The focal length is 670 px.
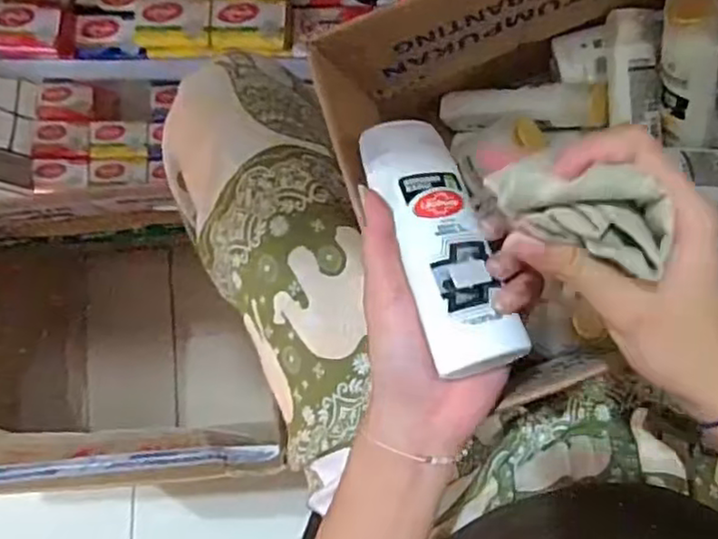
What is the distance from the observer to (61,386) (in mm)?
1122

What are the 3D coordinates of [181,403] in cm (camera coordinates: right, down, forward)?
(-26.0, 21.0, 113.5)

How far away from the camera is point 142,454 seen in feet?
2.708

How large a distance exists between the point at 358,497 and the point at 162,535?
0.932 m

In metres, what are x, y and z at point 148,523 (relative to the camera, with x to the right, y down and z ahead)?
(-0.313, 0.400, 1.151)

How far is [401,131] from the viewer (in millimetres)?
362

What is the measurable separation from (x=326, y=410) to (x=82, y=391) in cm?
82.0

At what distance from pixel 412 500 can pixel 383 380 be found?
0.061m

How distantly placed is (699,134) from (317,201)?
0.898 feet

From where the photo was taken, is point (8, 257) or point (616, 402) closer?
point (616, 402)

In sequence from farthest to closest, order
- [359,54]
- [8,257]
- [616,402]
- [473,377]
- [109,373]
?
[109,373] → [8,257] → [616,402] → [359,54] → [473,377]

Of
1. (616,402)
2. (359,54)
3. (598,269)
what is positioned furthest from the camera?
(616,402)

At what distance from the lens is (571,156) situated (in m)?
0.248

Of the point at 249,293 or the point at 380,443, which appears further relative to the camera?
the point at 249,293

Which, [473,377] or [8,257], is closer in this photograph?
[473,377]

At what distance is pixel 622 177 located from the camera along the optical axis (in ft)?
0.744

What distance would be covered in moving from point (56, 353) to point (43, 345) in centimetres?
3.0

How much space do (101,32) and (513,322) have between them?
64.5 centimetres

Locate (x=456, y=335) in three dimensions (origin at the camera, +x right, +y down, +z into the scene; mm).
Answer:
(47, 31, 309)

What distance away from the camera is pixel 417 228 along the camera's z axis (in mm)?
323

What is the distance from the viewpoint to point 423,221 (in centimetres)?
32.5

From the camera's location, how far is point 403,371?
0.314 meters

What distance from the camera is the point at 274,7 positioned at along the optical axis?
0.720m
